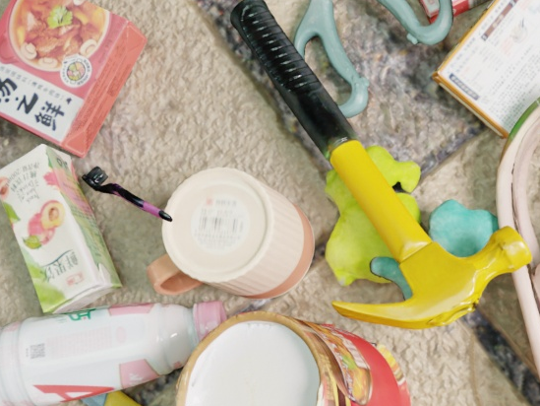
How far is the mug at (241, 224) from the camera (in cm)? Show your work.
Edges: (148, 265), (310, 265)
Real size parallel to the image plane ≈ 11.6 cm
Size in pixels = 310 − 148 = 162 px
Focal length ≈ 900 px
Distance = focal length × real size / size in pixels = 900 × 11.6 / 162 = 64.4 cm
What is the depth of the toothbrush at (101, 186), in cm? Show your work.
Edges: (92, 168), (170, 222)
Real size parallel to the image plane ≈ 6.9 cm
Size in pixels = √((170 − 92)² + (222 − 168)²) = 95 px
Distance = focal length × real size / size in pixels = 900 × 6.9 / 95 = 65.4 cm
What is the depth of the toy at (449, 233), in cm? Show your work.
Edges: (393, 283), (484, 210)
Real size parallel to the image plane ≈ 8.4 cm
Size in pixels = √((484 − 393)² + (283 − 210)²) = 117 px
Distance = focal length × real size / size in pixels = 900 × 8.4 / 117 = 64.6 cm
